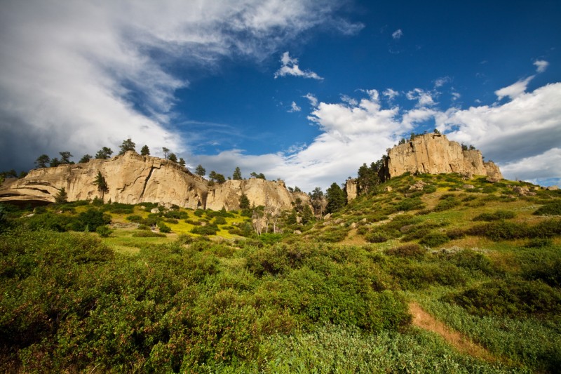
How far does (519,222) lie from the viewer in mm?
20156

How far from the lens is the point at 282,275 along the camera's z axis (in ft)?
41.1

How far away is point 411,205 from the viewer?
138ft

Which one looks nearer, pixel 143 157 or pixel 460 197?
pixel 460 197

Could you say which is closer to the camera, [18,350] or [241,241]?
[18,350]

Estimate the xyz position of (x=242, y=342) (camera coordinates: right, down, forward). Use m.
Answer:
(-0.98, 4.03, 5.71)

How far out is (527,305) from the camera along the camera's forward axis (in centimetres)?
874

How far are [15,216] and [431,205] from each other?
76347 mm

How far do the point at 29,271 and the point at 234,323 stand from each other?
7.60 meters

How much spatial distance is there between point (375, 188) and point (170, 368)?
7629 cm

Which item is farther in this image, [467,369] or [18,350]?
[467,369]

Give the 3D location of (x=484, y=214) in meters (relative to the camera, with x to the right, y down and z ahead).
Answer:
(23.24, 3.11, 24.97)

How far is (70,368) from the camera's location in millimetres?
4559

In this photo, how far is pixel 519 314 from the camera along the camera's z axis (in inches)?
340

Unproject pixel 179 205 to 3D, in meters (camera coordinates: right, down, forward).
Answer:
(-33.05, 6.17, 71.62)

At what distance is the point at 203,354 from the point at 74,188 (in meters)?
84.8

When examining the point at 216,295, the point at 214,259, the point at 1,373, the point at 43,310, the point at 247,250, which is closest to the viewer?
the point at 1,373

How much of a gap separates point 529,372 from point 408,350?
2.71 metres

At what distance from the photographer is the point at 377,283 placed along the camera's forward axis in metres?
10.2

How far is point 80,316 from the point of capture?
236 inches

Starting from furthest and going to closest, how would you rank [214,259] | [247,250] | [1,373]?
[247,250]
[214,259]
[1,373]

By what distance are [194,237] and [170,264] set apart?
82.2 ft

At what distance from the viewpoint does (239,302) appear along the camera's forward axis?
757cm
